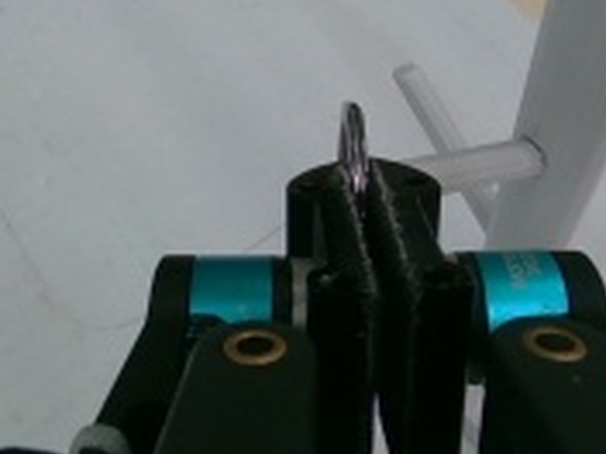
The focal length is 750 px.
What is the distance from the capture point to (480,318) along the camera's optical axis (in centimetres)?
8.7

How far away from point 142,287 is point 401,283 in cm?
21.9

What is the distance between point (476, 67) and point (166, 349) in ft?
0.888

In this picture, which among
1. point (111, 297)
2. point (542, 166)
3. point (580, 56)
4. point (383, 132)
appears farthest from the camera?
point (383, 132)

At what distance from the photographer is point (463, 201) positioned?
29.6 cm

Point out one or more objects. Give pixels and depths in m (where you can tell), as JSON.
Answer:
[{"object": "short peg", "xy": [469, 163], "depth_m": 0.139}, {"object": "thin metal ring", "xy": [349, 149]}]

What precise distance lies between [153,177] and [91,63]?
75mm

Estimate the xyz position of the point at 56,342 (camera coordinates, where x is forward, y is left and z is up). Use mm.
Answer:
(285, 95, -44)

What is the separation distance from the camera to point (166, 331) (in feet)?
0.285

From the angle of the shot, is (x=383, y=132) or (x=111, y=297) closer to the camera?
(x=111, y=297)

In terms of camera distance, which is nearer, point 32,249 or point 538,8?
point 32,249

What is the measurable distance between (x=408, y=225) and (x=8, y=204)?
0.860 ft

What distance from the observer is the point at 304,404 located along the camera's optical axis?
6.6cm

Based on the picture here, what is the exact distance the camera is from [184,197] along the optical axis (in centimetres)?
31.0

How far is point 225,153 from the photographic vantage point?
31.8 centimetres

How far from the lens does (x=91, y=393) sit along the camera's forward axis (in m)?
0.275

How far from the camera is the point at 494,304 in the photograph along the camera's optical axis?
0.087 meters

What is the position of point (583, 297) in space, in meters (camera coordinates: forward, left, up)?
(0.087, -0.032, -0.008)
